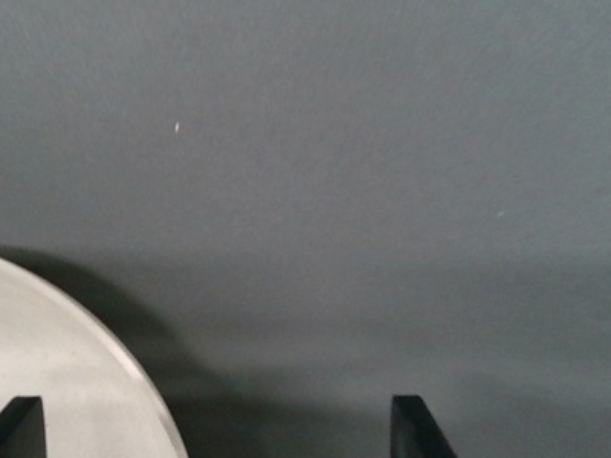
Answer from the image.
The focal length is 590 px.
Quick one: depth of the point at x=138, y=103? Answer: Looks like 7.9 in.
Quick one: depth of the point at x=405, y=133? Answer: Looks like 7.8 in.
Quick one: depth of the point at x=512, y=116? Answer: Looks like 7.8 in.
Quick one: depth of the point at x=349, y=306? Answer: Looks like 8.3 in.
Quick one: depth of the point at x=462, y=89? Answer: Looks like 7.7 in.
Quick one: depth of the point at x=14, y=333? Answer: Looks like 8.2 in.
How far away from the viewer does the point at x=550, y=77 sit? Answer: 7.7 in from the camera.
